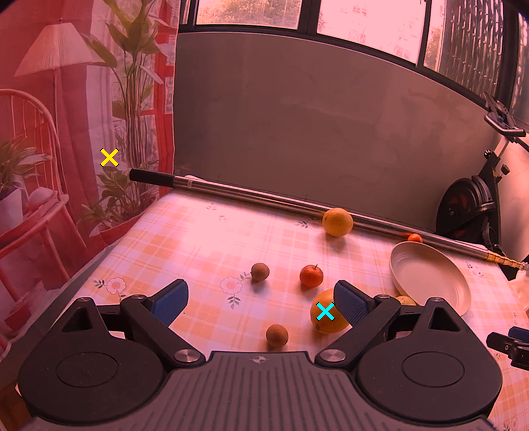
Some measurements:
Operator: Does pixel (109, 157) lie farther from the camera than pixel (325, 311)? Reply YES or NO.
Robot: YES.
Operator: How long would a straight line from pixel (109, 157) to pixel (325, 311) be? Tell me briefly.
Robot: Best guess: 73.6 centimetres.
